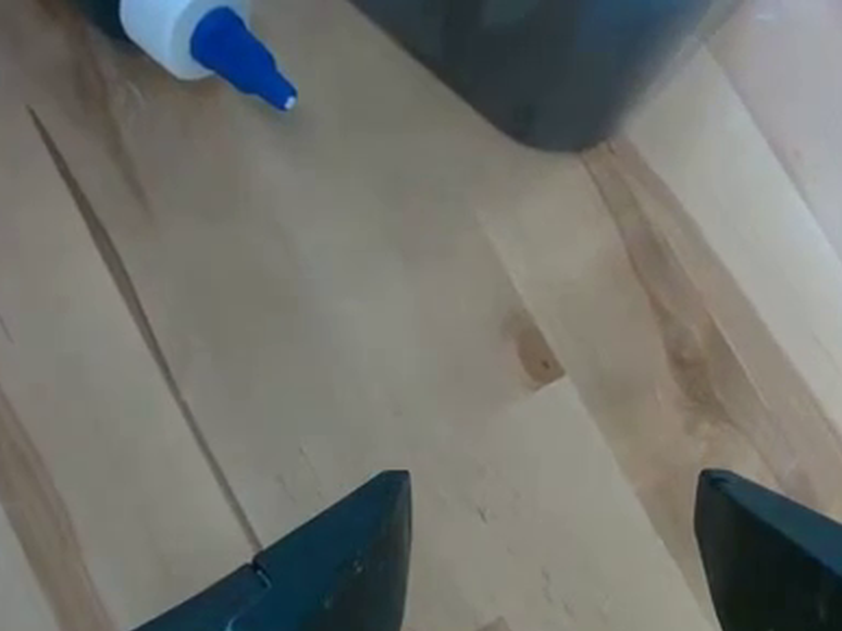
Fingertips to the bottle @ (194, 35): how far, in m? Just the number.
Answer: 0.139
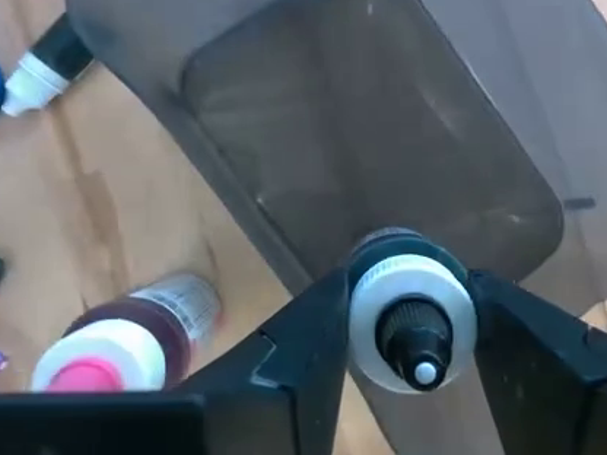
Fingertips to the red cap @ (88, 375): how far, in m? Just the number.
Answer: 0.080
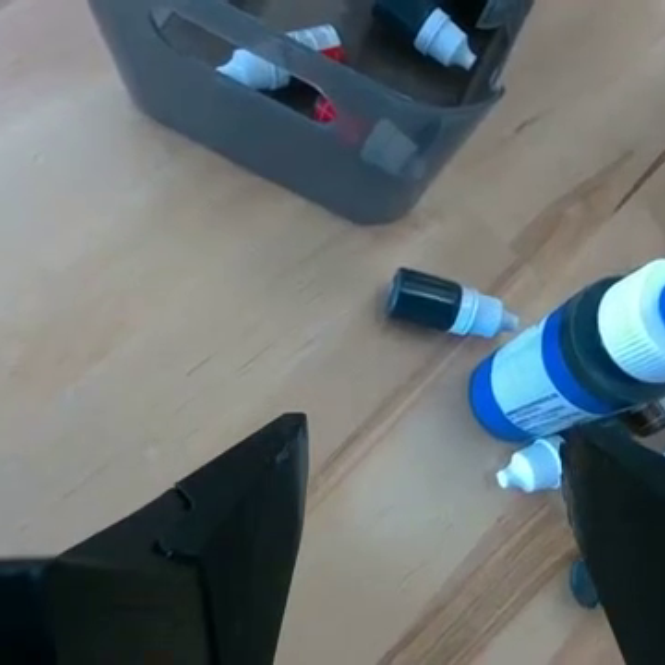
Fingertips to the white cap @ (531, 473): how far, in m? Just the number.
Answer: 0.112
